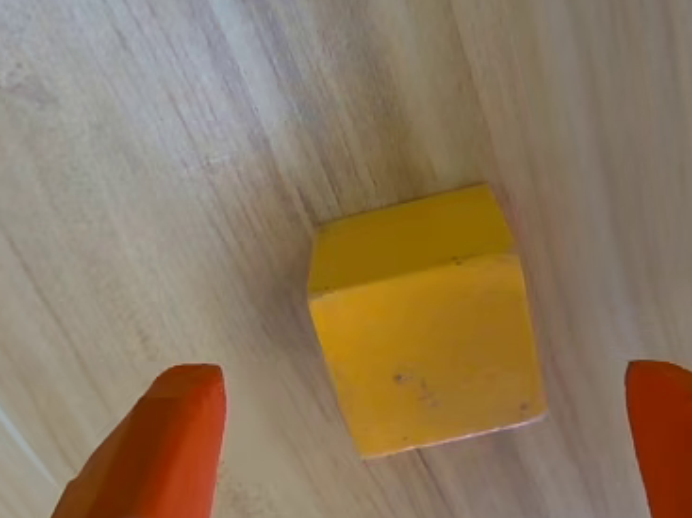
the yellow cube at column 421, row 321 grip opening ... 40 millimeters
